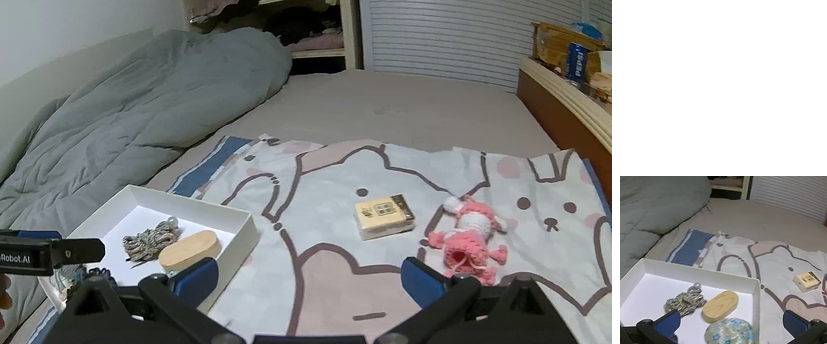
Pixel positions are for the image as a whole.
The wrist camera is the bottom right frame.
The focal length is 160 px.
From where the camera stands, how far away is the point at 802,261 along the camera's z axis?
512mm

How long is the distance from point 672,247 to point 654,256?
0.245 ft

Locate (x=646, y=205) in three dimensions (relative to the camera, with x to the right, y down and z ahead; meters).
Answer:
(-0.312, -0.227, 0.552)

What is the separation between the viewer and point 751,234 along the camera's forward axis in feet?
2.144

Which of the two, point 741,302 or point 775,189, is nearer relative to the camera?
point 741,302

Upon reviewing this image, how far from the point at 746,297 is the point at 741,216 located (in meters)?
0.577

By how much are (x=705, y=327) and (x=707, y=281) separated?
0.394ft

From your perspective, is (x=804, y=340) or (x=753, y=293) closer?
(x=804, y=340)

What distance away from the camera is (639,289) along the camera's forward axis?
349 millimetres

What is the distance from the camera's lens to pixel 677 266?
36.9cm

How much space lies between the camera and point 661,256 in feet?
1.569

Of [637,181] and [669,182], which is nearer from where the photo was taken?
[637,181]

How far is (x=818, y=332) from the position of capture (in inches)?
2.74

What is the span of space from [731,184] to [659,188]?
57.2 cm

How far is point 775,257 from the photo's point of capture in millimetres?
510

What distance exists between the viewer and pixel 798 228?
799 millimetres

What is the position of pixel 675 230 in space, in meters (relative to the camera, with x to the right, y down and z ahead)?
(-0.205, -0.126, 0.635)
